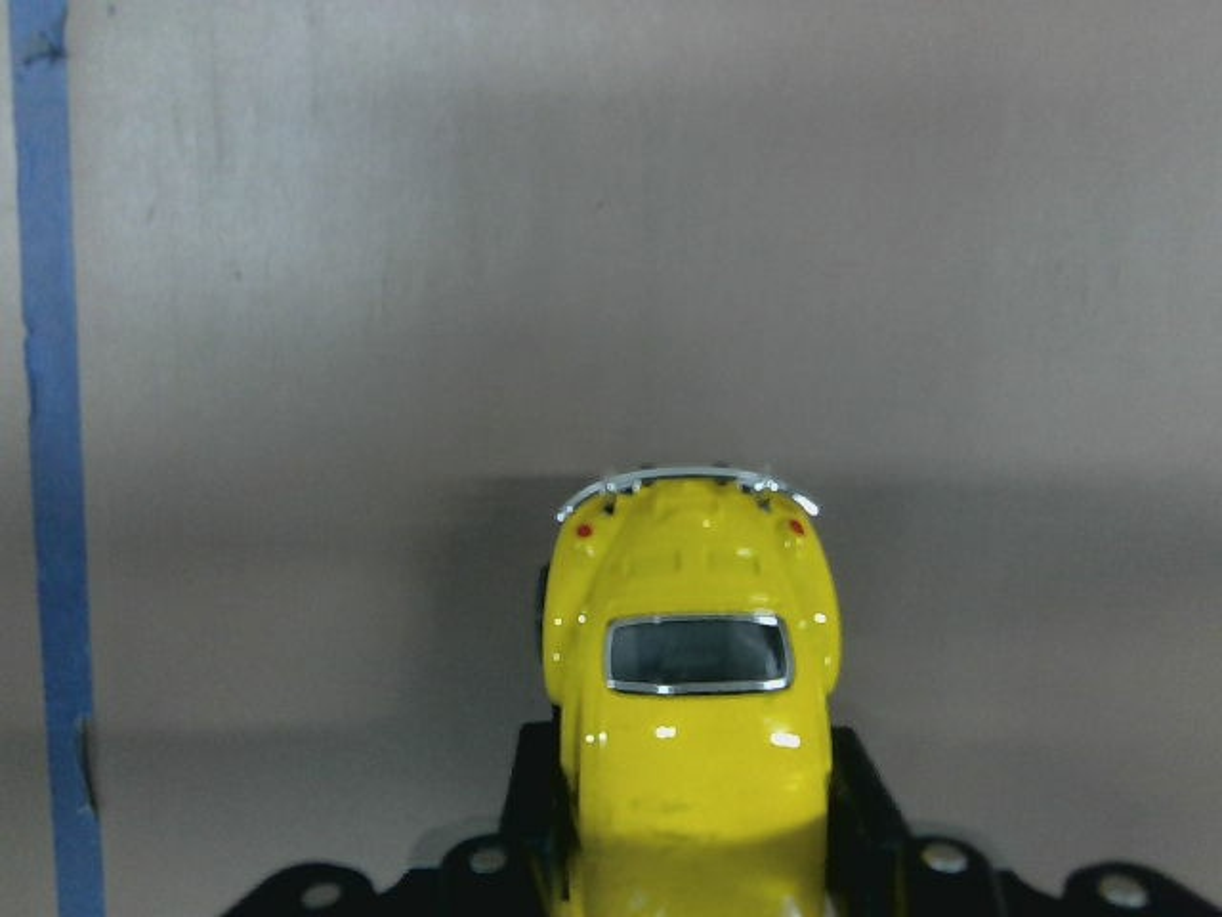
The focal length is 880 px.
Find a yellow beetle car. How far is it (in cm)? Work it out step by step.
Pixel: (690, 625)
Edge pixels: (548, 691), (829, 691)
Size in the image = 829 - 548 = 281 px
True size ≈ 4.3 cm
Depth = focal length × true size / size in the image = 880 × 4.3 / 281 = 13.5 cm
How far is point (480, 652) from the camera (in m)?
0.178
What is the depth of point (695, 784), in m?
0.120
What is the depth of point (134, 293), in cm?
17.0
